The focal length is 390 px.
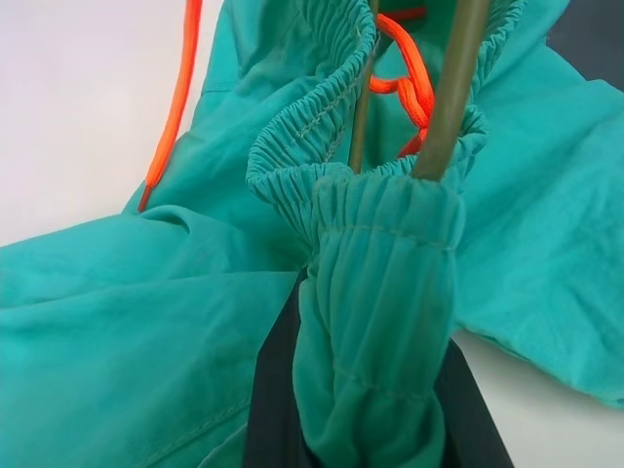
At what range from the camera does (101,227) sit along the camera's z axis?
0.431ft

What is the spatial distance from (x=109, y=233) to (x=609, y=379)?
167 millimetres

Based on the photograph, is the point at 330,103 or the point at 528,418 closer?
the point at 330,103

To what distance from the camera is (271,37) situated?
0.143 metres

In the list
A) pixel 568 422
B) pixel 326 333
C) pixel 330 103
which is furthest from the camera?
pixel 568 422

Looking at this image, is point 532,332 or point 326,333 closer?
point 326,333

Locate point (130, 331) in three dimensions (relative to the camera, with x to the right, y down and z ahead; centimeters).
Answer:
(-5.4, 2.8, 11.3)

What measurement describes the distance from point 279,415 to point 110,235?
0.099 m

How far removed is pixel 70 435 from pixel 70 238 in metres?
0.061

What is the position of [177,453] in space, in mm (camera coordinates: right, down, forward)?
(-34, 55, 96)

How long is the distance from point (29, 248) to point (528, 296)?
16.9 cm

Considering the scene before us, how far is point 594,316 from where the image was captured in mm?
125

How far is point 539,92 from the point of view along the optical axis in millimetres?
153

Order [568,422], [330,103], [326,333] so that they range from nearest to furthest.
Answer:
1. [326,333]
2. [330,103]
3. [568,422]

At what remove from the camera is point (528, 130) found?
146mm

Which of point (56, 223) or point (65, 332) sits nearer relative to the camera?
point (65, 332)

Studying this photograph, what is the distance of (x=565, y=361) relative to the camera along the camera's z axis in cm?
11.9

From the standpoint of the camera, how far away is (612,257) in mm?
126

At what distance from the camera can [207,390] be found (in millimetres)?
101

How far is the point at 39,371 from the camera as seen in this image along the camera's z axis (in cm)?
11.4

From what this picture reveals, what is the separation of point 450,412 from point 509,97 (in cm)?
13.8

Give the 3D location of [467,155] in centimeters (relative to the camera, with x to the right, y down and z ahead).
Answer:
(3.1, -1.6, 7.5)

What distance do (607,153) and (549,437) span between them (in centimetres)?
10.3
